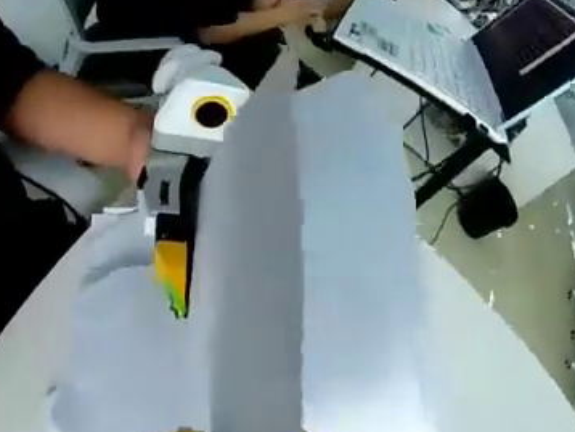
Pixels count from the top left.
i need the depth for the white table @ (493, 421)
33.6 centimetres.
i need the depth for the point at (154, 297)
27.5 centimetres.
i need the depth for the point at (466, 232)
172.3 centimetres.
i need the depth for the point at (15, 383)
18.8 centimetres.
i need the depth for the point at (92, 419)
20.1 centimetres.
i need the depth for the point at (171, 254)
19.7 centimetres.
